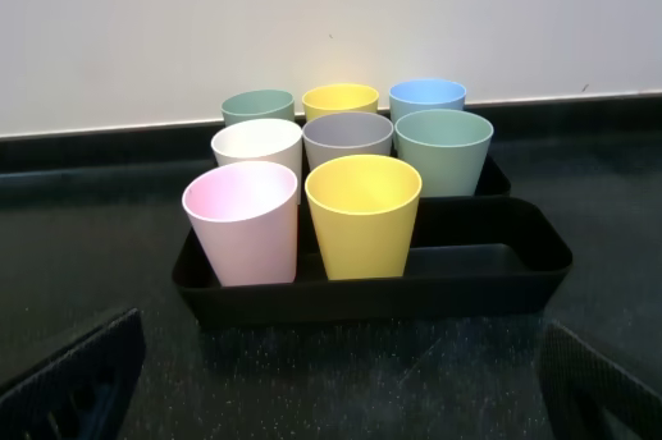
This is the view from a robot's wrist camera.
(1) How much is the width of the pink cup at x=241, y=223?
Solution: 6.5cm.
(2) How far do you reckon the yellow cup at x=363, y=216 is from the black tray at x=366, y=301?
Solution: 6.6cm.
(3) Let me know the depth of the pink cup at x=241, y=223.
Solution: 24.2cm.
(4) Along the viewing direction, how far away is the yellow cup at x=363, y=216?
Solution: 23.7cm.
